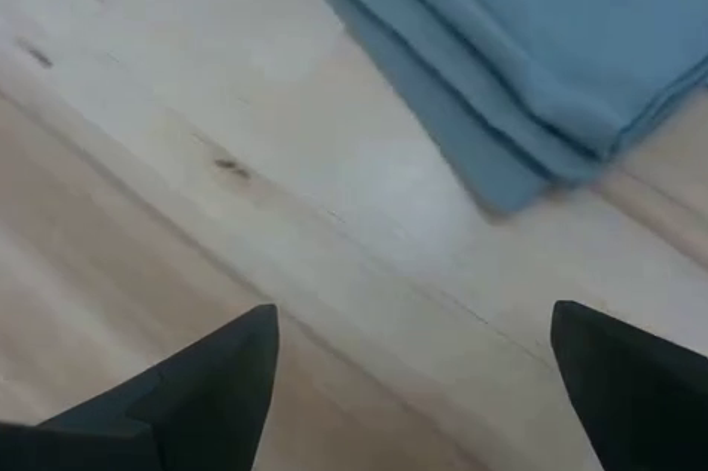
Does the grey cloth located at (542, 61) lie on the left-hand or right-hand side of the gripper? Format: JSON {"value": "right"}
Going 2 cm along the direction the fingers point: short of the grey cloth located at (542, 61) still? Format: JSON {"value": true}
